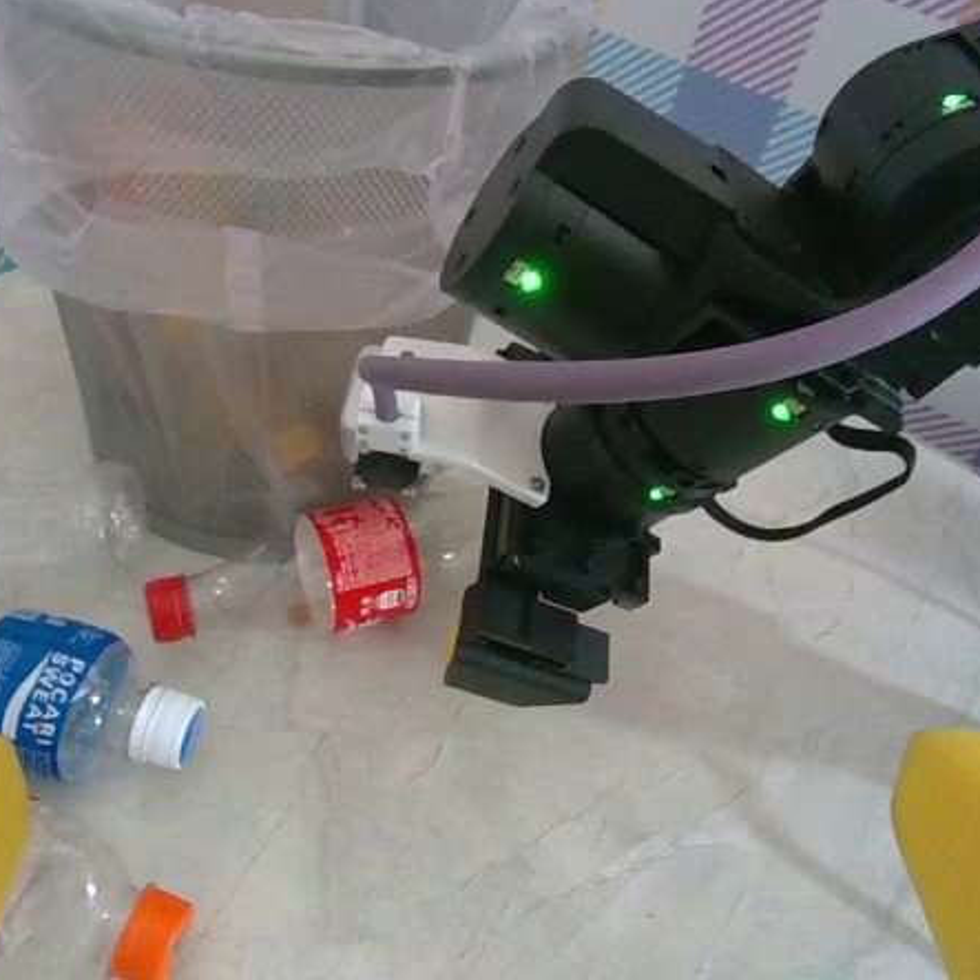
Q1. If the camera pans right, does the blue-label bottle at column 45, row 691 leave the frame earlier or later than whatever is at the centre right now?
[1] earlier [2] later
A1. 1

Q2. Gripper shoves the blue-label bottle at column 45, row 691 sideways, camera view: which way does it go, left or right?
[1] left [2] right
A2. 1

